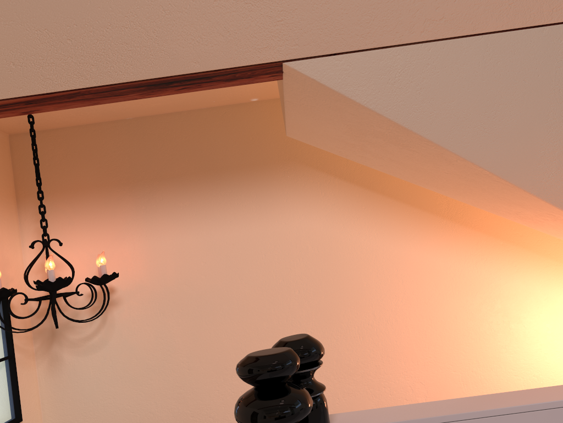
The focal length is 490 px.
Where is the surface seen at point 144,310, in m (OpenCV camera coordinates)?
(-0.74, 0.43, 2.62)

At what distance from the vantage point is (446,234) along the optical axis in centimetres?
260

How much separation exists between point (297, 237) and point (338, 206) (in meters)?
0.28

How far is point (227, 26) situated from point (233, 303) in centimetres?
166

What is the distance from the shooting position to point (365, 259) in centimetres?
260

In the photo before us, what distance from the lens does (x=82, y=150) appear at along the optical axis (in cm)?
269

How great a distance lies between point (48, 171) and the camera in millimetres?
2680

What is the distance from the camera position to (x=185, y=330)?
8.56ft

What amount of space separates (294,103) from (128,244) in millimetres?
1425

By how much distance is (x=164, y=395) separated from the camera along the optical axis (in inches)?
103

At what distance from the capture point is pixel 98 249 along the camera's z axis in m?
2.64

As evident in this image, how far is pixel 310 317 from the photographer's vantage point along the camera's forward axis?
2596 mm

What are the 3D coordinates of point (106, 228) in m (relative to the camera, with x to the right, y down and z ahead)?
(-0.95, -0.01, 2.65)

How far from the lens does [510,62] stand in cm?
136

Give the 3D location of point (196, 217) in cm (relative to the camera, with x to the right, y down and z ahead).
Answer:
(-46, -7, 264)

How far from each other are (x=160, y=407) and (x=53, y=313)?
92 cm

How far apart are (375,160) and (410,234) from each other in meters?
0.80

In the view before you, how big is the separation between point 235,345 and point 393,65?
174 centimetres
